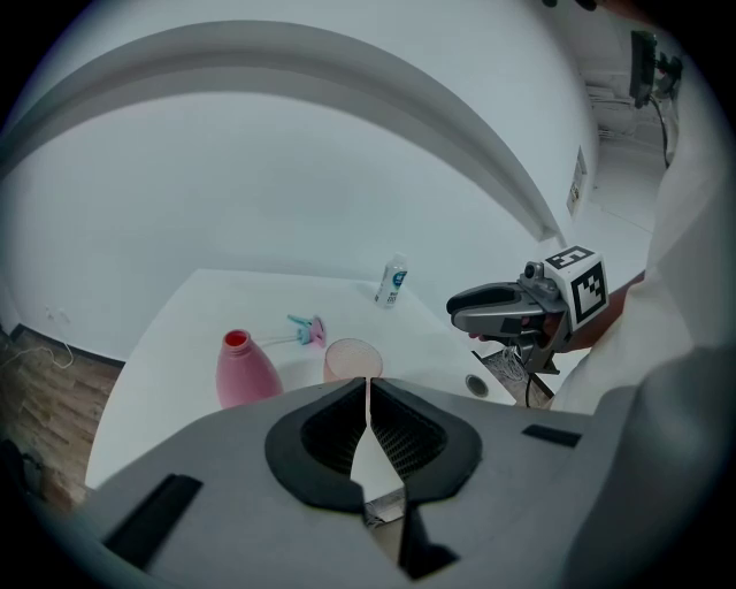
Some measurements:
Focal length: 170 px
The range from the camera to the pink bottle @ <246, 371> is 12.5 centimeters.
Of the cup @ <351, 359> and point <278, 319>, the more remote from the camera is point <278, 319>.
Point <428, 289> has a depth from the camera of 89.6 centimeters.
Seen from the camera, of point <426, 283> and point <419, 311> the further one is point <426, 283>.
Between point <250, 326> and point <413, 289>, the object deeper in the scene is point <413, 289>.
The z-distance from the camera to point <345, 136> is 43.7 centimeters.
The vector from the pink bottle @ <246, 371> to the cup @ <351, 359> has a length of 12.2 centimeters.
